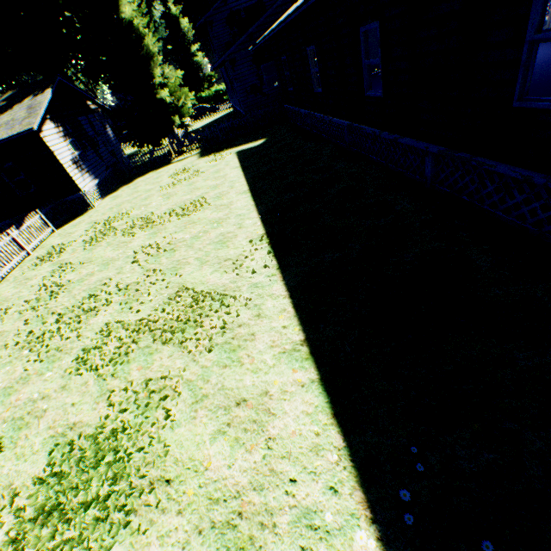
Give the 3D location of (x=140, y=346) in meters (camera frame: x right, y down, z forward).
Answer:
(-2.73, 1.44, 5.57)

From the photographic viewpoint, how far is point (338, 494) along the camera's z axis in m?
2.86

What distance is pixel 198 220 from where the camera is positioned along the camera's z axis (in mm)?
9953

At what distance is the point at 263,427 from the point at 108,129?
2694 cm

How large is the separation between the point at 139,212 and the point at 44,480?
11308 millimetres

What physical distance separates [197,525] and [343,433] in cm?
189

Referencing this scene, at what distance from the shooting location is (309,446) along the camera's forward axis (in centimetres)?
328

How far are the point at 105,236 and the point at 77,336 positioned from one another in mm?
6721

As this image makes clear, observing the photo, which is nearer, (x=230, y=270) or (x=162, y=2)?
(x=230, y=270)

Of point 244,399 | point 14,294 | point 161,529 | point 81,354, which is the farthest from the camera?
point 14,294

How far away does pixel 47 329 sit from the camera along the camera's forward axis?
281 inches

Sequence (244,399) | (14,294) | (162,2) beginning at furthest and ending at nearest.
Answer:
1. (162,2)
2. (14,294)
3. (244,399)

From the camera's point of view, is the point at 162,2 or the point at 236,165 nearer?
the point at 236,165

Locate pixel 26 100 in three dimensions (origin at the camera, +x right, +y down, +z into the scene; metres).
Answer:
(-13.72, -9.64, 15.16)

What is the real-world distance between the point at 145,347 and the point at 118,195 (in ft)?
50.8

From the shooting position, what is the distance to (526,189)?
463cm

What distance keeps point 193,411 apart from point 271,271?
3.21 m

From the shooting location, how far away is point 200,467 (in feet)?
11.4

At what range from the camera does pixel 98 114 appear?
70.6ft

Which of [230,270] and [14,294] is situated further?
[14,294]

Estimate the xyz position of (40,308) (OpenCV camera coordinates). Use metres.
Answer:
(-7.03, 0.99, 8.25)

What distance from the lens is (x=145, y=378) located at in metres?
4.88

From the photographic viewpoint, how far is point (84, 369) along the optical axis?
5496 millimetres
